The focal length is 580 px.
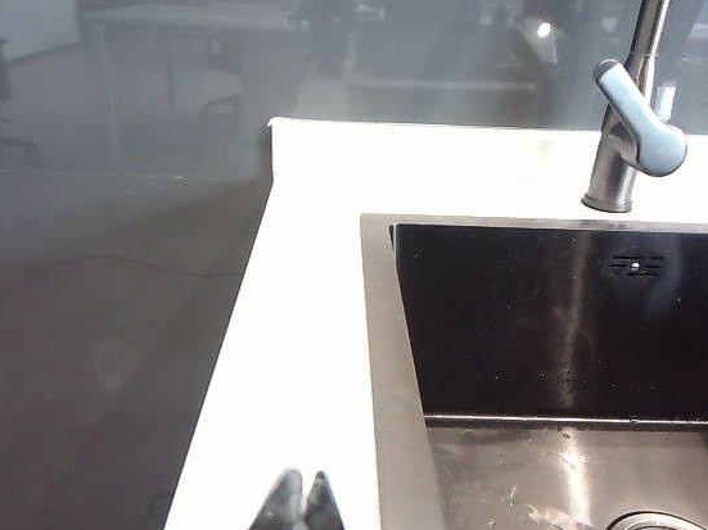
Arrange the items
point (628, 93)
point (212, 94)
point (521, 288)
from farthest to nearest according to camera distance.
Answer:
point (212, 94) → point (521, 288) → point (628, 93)

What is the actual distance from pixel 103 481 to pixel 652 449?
2.187ft

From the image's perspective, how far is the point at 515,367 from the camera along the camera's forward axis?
554 mm

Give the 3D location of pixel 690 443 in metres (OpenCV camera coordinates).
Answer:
(0.324, 0.172, 0.561)

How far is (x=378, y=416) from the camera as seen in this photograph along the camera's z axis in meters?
0.265

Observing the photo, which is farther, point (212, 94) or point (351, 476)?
point (212, 94)

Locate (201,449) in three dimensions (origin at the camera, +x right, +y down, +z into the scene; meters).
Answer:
(-0.065, 0.078, 0.249)

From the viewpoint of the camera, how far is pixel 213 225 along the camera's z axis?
64.0 centimetres

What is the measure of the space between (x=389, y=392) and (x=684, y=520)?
1.163ft

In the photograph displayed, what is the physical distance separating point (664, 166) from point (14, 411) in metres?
0.770

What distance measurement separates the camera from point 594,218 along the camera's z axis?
53.5cm

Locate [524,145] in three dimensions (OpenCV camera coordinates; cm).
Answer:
(17.8, -12.5, 60.5)

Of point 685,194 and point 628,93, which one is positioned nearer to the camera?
point 628,93

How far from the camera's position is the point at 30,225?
632 millimetres

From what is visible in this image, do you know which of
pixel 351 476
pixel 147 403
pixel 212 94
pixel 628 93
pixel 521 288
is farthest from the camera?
pixel 147 403

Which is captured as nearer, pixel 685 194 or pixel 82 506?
pixel 685 194

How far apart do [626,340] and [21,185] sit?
24.53 inches

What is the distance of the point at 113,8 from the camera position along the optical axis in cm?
54.6

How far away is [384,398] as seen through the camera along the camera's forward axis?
277mm

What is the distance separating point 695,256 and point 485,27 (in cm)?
29.0

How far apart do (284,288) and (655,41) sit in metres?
0.386

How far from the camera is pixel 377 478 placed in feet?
0.771

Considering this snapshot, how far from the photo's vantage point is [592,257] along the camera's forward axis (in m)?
0.508
